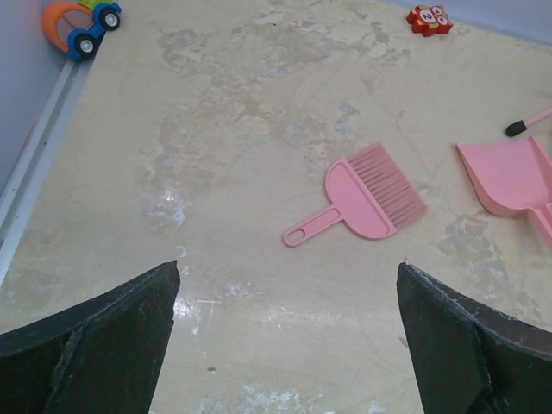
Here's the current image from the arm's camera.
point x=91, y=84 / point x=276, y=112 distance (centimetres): 24.0
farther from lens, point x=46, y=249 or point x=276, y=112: point x=276, y=112
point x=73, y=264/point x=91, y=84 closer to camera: point x=73, y=264
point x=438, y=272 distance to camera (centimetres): 45.7
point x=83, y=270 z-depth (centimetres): 41.1
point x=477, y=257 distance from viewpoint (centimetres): 47.1
